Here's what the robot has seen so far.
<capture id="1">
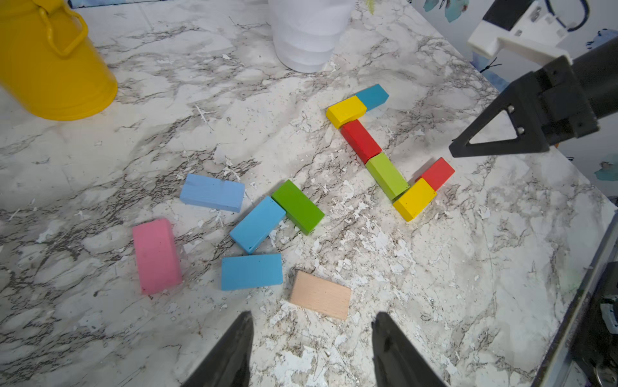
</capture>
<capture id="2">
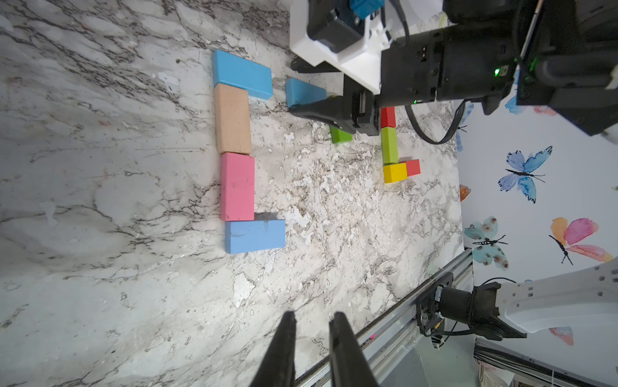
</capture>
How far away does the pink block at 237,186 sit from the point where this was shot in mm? 206
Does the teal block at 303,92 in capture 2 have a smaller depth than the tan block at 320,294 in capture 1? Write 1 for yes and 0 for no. 0
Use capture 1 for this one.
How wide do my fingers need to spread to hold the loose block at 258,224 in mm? 31
